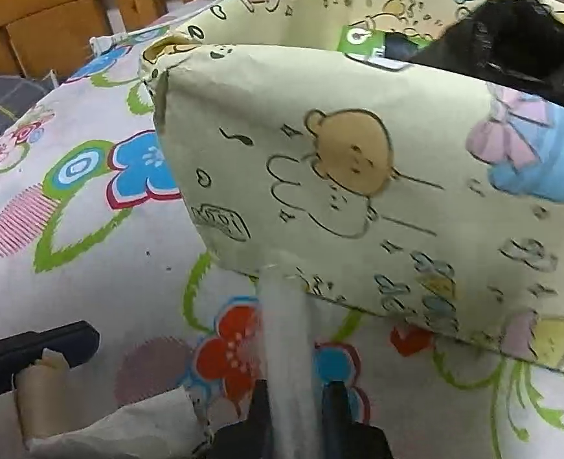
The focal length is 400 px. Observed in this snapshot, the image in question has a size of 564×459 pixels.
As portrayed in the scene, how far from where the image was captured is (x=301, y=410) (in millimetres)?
102

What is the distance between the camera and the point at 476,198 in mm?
79

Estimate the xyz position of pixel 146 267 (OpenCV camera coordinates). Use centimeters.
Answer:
(-6.2, 1.6, 17.4)

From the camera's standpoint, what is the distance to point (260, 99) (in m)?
0.084

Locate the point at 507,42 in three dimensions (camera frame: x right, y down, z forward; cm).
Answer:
(4.5, -4.1, 6.7)

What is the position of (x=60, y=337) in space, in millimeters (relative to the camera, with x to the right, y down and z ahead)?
(-81, 36, 125)

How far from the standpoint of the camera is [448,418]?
11.6 cm

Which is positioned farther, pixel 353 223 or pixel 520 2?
pixel 353 223

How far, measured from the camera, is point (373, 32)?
0.185m

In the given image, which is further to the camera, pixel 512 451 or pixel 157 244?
pixel 157 244

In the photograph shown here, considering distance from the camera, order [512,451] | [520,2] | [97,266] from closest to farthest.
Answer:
1. [520,2]
2. [512,451]
3. [97,266]

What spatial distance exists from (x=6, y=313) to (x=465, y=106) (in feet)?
0.694

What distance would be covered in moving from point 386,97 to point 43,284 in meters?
0.182

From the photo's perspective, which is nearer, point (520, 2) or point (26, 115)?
point (520, 2)

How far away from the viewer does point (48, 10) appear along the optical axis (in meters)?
0.683

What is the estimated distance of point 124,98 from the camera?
0.294 meters

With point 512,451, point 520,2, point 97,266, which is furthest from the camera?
point 97,266

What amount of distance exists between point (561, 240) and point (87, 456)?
0.457ft

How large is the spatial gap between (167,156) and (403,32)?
15.2 centimetres

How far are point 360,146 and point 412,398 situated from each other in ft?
0.294

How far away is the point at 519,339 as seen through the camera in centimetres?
10.9

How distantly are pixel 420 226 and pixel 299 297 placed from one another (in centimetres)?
5.4

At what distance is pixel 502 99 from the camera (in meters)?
0.065
